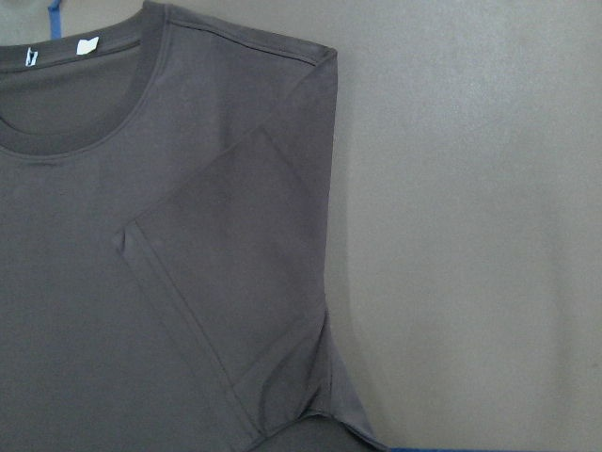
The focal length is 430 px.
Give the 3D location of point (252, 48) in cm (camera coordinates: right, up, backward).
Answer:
(-3.6, 12.7, -31.4)

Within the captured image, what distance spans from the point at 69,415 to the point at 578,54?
420 mm

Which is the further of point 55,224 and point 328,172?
point 55,224

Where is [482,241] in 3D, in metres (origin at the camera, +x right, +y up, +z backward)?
(0.110, -0.010, -0.266)

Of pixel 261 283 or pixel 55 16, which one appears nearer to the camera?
pixel 261 283

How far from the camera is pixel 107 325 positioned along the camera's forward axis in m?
0.316

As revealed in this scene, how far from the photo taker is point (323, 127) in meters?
0.296

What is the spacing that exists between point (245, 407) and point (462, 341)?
144 millimetres

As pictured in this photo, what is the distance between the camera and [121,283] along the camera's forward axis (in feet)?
1.040

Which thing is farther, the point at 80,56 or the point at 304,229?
the point at 80,56

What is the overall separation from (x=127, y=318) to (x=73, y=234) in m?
0.079

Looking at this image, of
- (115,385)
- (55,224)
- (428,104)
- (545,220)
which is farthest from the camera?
(55,224)

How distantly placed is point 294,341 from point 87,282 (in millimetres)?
164

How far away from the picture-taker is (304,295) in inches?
11.23

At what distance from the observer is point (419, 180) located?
27.8 centimetres

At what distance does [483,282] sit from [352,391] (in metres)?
0.104

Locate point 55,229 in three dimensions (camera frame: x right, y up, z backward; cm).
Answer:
(-19.1, -0.4, -33.5)

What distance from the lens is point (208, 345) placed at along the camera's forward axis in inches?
11.64

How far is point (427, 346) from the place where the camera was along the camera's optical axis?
0.266 metres

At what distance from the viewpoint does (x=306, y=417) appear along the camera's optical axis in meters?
0.275

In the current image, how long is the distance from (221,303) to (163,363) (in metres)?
0.060

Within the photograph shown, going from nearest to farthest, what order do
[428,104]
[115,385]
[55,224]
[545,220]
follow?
[545,220] < [428,104] < [115,385] < [55,224]

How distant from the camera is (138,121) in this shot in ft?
1.079
